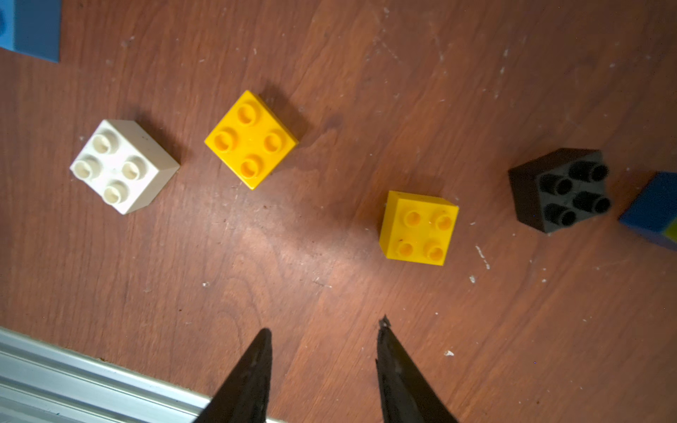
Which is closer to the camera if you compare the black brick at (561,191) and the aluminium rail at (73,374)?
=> the black brick
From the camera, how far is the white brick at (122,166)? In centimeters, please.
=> approximately 10.9 cm
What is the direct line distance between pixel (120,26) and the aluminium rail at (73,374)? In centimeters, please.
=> approximately 21.5 cm
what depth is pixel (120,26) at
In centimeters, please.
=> approximately 11.5 cm
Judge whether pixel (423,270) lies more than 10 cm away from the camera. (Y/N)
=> Y
